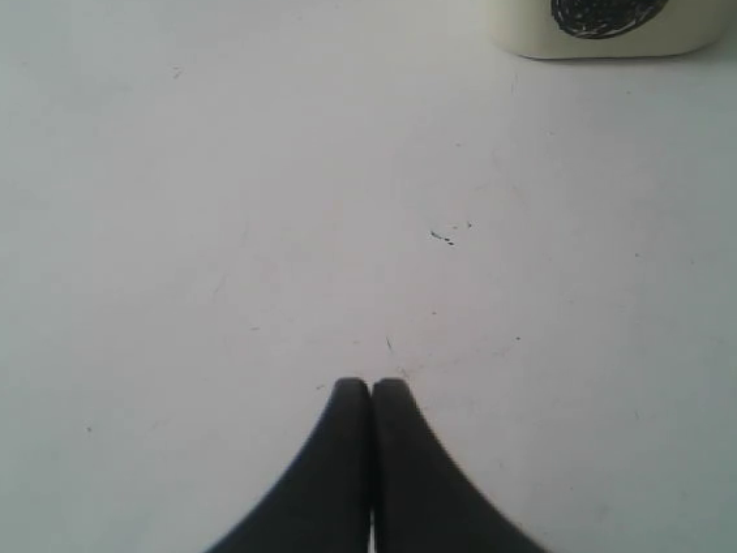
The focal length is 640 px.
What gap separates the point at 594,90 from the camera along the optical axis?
400mm

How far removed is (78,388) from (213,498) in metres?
0.085

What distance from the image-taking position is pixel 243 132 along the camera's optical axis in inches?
15.91

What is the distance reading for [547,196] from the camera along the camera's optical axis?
1.113ft

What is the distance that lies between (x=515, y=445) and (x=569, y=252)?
0.108 m

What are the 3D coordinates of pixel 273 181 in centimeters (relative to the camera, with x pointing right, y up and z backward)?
(-5.5, 5.4, -36.6)

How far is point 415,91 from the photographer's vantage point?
0.418m

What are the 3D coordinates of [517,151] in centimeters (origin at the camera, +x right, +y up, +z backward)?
(8.5, 7.1, -36.6)

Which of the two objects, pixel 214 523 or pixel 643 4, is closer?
pixel 214 523

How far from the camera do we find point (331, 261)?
31.9 centimetres

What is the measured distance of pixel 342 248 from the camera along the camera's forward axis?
32.4 cm

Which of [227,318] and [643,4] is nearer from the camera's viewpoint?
[227,318]

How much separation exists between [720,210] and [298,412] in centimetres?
22.9

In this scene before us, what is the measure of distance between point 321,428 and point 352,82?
1.214 feet

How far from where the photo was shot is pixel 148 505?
9.50 inches

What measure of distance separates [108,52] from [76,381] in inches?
12.30

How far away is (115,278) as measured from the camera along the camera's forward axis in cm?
32.3

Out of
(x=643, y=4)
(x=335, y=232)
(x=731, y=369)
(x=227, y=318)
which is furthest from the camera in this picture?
(x=643, y=4)

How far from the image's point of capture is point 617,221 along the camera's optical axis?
12.69 inches

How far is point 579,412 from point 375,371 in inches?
3.24

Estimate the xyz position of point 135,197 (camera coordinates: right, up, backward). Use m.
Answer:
(-0.134, 0.045, -0.368)

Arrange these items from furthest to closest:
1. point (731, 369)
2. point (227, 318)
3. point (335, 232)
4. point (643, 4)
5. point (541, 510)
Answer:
point (643, 4)
point (335, 232)
point (227, 318)
point (731, 369)
point (541, 510)

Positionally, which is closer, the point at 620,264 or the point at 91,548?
the point at 91,548
